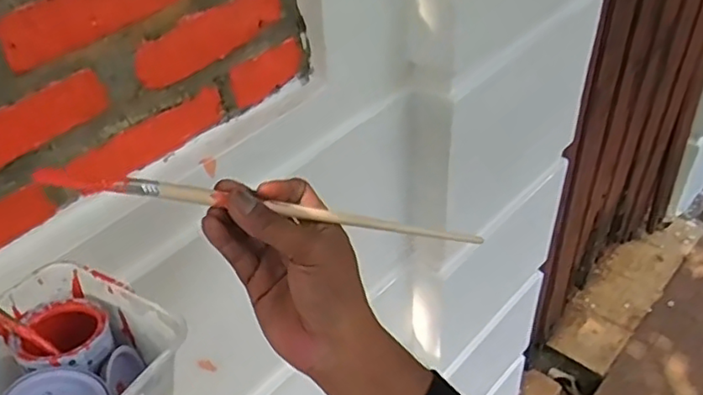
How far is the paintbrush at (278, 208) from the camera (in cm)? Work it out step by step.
Opposite edges: (35, 179), (478, 236)
Real size across the view ~ 31.4 cm
Size in pixels = sqrt((478 - 35)**2 + (236 - 179)**2) = 447 px
Focal length ~ 610 px
Depth = focal length * real size / size in pixels = 610 * 31.4 / 447 = 42.9 cm
